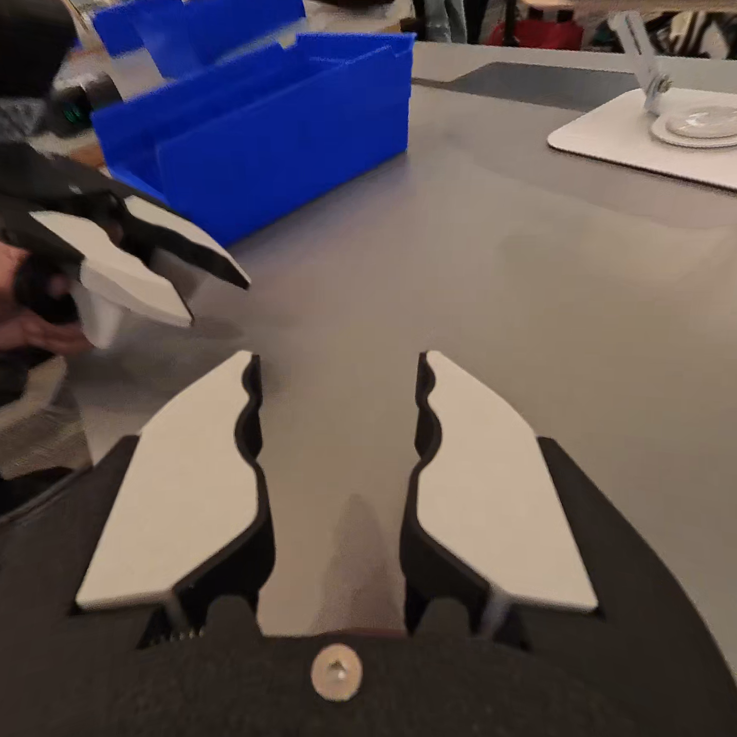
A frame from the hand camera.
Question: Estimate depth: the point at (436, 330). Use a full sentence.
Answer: The distance from the camera to the point at (436, 330) is 0.284m.

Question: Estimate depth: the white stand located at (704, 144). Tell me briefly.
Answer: The depth at the white stand located at (704, 144) is 0.380m.

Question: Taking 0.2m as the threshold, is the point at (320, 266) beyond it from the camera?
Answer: Yes

